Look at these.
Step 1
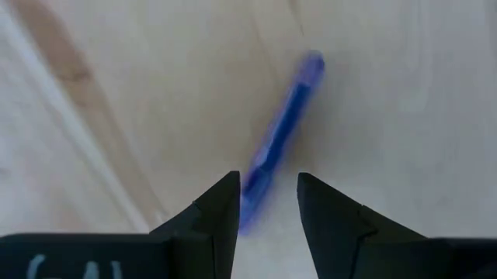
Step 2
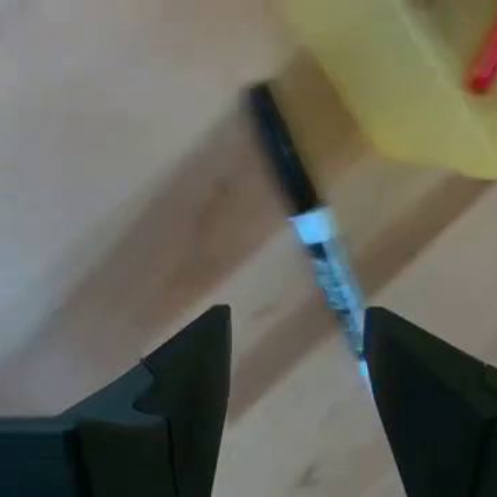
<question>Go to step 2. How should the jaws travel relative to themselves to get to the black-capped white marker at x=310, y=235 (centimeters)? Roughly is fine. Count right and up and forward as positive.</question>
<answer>(1, 1, 6)</answer>
